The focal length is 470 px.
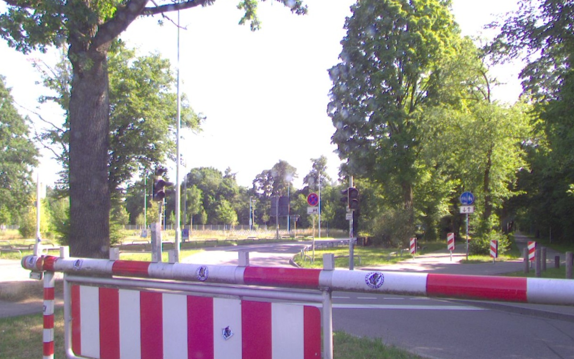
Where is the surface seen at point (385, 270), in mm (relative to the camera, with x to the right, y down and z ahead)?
(3971, 3554, 19245)

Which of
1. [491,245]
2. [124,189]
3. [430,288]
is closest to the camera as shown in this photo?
[430,288]

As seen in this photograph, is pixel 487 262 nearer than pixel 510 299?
No

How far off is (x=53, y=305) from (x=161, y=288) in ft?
11.2

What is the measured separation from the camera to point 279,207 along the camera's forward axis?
53870mm

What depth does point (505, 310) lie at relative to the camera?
10.2 m

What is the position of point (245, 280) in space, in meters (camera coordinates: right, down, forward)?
(-1.29, 3.01, 14.36)

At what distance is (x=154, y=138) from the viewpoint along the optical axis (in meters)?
28.6

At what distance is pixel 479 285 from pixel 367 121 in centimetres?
2406

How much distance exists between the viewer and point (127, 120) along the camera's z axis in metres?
28.6

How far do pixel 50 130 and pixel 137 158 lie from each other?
6057mm

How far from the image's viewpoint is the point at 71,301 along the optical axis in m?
8.55

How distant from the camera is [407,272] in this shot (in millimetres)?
18300

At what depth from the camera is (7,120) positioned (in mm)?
46597

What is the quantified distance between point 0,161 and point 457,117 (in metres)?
41.8

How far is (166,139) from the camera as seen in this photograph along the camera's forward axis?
27589 millimetres

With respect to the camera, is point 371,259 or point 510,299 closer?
point 510,299

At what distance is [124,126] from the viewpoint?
29.2 meters

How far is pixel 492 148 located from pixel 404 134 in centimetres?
816

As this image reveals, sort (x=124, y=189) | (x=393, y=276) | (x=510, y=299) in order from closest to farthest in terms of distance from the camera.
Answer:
(x=510, y=299), (x=393, y=276), (x=124, y=189)

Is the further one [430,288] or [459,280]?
[459,280]

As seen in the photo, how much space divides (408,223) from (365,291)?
23.1 m

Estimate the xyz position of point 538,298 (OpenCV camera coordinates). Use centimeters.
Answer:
(581, 267, 1124)
